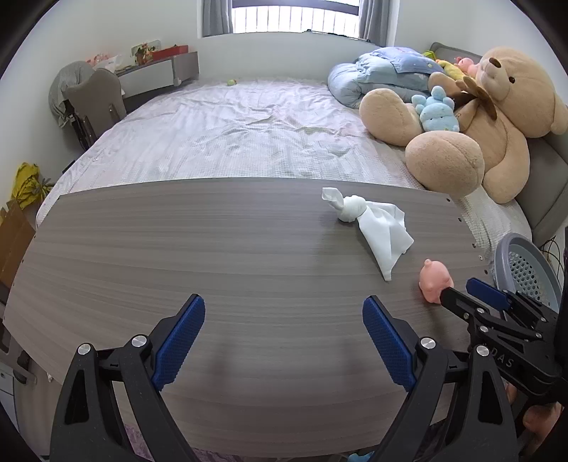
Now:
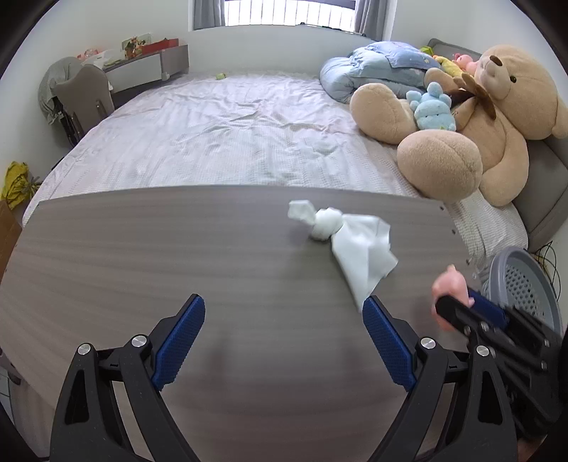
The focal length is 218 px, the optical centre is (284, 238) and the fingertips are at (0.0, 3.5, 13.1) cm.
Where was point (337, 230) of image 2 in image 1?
[361, 213]
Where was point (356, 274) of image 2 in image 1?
[381, 248]
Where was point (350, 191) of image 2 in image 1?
[369, 183]
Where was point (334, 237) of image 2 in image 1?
[360, 219]
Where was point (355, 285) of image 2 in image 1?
[381, 257]
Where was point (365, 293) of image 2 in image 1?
[390, 264]
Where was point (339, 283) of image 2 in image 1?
[367, 257]
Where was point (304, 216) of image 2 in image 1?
[335, 200]
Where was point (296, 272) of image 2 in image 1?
[329, 248]
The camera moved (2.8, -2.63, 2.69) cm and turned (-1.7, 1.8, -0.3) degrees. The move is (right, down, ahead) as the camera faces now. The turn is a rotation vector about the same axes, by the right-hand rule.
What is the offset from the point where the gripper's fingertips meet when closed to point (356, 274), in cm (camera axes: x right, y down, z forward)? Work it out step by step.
In image 1: (381, 248)
Lens distortion: small
With the camera's turn undone = (381, 248) rotated by (1.7, -1.8, 0.3) degrees = (373, 242)
Parallax in y = 242 - 274 = -32 px
Pixels from centre = 242 - 238 = 4 px
Depth = (focal length · move down - pixels from centre · move ahead) / parallax = (218 · (-2.63) - 4 · 2.69) / (-32) = (-573.34 - 10.76) / (-32) = -584.1 / (-32) = 18.3 cm
Right of the camera ≈ 6.3 cm
Down from the camera ≈ 3.2 cm
From the fingertips = (right, down, depth) - fingertips = (6.3, 3.2, 18.3) - (0.0, 3.5, 13.1) = (6.3, -0.3, 5.2) cm
Would the fingertips close on that exact spot? no
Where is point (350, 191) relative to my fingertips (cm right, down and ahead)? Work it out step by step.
In image 1: (369, 183)
Lens distortion: too large to triangulate
Estimated depth ≈ 26.9 cm
Right of the camera ≈ 8.6 cm
Down from the camera ≈ -6.1 cm
From the fingertips = (right, down, depth) - fingertips = (8.6, -6.1, 26.9) - (0.0, 3.5, 13.1) = (8.6, -9.6, 13.8) cm
Would the fingertips close on that exact spot? no
